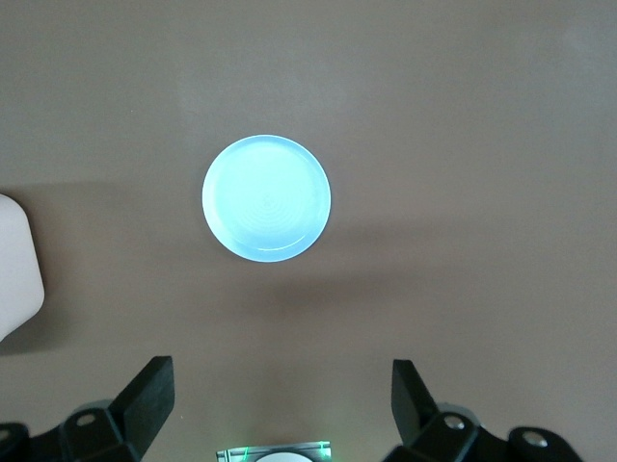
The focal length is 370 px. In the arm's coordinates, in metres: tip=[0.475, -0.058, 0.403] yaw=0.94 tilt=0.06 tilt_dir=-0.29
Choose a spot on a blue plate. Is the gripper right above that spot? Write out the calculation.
Blue plate: at (266, 188)
Spot straight below the gripper: (295, 225)
Offset right in the image ≈ -0.041 m
Offset up in the image ≈ 0.056 m
Image right, in the arm's axes = (cos(yaw), sin(yaw)) = (cos(0.94), sin(0.94)) = (0.590, 0.808)
Image up, in the arm's axes = (-sin(yaw), cos(yaw)) = (-0.808, 0.590)
Move = offset right × image right + offset up × image up = -0.041 × (0.590, 0.808) + 0.056 × (-0.808, 0.590) = (-0.069, 0.000) m
Target = tip + move = (0.475, -0.058) + (-0.069, 0.000) = (0.406, -0.058) m
Distance to move = √((-0.069)² + 0.000²) = 0.069 m
Lined up (within 0.02 m)? 0.069 ≥ 0.02, so no
